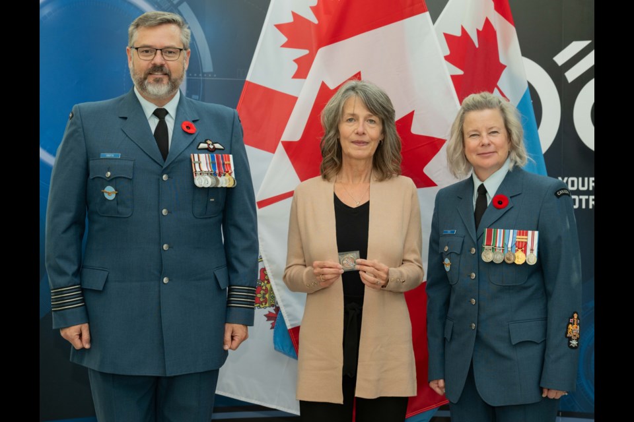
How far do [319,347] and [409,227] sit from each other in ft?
1.95

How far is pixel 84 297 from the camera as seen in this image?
6.81 feet

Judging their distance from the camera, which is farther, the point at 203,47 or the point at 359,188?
the point at 203,47

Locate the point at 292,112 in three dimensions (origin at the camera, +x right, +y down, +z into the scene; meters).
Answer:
(-0.12, -0.49, 2.97)

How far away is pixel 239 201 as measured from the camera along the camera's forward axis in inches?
87.1

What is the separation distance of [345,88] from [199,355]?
3.96 feet

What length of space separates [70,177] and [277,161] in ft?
3.67

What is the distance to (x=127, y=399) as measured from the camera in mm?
2055

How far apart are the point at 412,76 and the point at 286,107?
2.21 feet

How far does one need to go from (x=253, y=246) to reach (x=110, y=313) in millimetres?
551

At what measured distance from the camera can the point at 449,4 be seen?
3.25 metres

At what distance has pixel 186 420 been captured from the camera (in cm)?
210

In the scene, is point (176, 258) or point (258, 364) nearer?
point (176, 258)

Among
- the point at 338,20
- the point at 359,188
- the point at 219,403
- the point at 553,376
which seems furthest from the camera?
the point at 219,403

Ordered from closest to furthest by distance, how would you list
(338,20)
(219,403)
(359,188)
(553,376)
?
(553,376), (359,188), (338,20), (219,403)

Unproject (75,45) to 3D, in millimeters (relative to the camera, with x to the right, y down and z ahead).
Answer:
(-1307, -899, 3221)

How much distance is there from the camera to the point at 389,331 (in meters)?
2.28

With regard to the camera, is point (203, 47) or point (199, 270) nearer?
point (199, 270)

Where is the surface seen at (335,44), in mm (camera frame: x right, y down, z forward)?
(95, -839, 2994)

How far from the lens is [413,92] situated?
297 cm

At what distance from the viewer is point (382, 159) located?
2.47m

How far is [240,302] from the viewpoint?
2193 millimetres

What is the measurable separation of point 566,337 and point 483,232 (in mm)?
454
